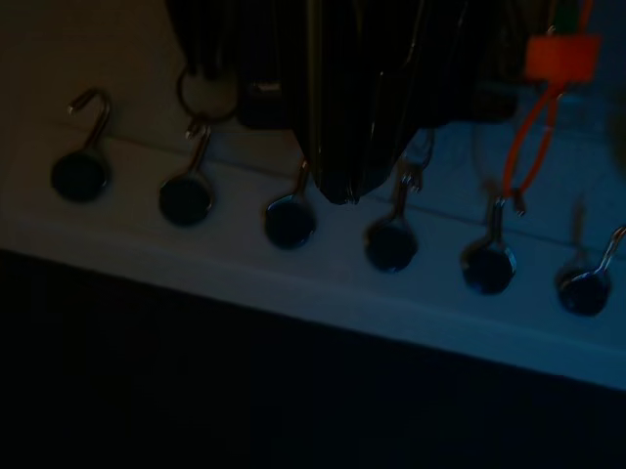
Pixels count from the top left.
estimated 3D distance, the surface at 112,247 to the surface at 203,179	48 millimetres
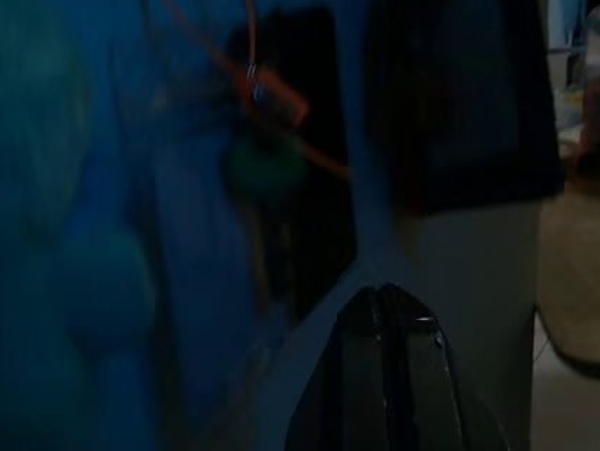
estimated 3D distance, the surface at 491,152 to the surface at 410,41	59 millimetres
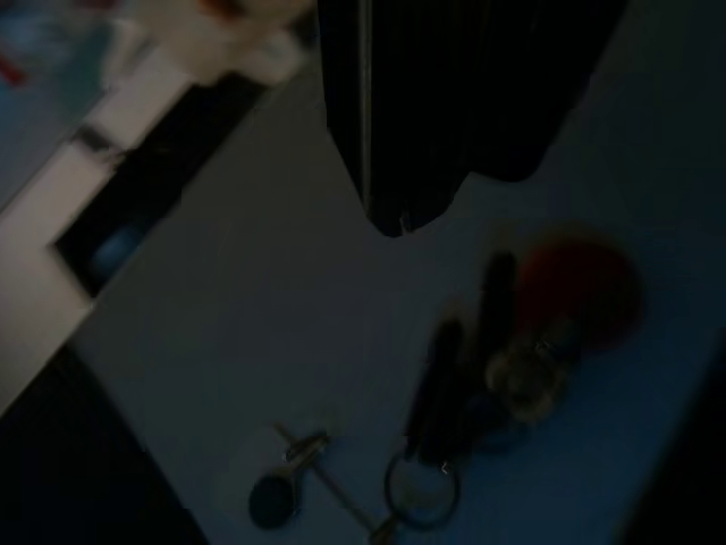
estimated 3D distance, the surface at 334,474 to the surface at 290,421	31 millimetres
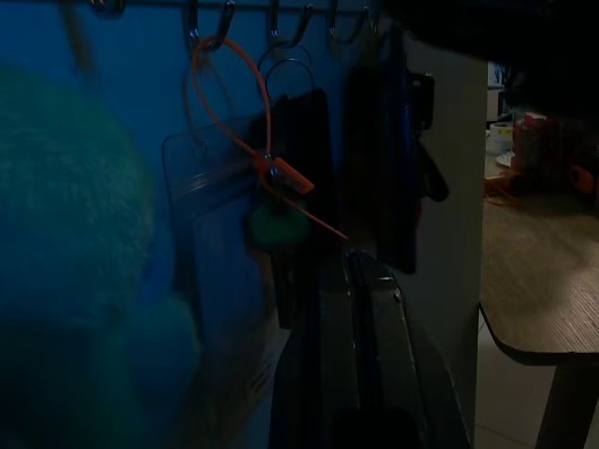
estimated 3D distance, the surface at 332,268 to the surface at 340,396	28 millimetres
